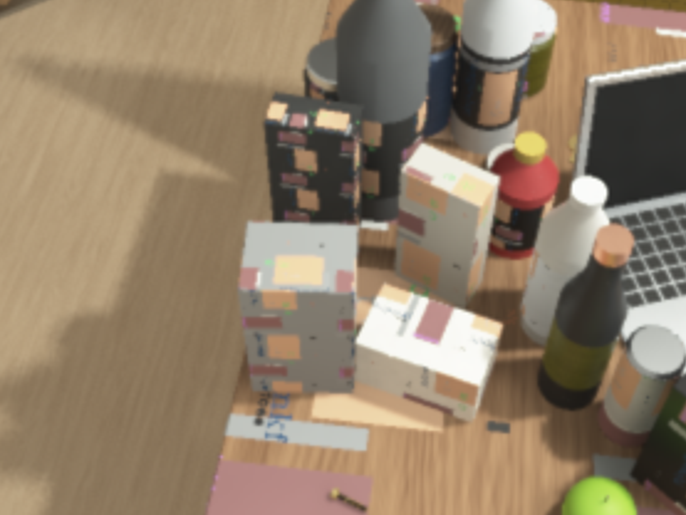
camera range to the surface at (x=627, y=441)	94.3 centimetres
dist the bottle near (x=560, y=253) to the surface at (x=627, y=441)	18.8 centimetres
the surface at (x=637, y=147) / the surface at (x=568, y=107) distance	18.3 centimetres
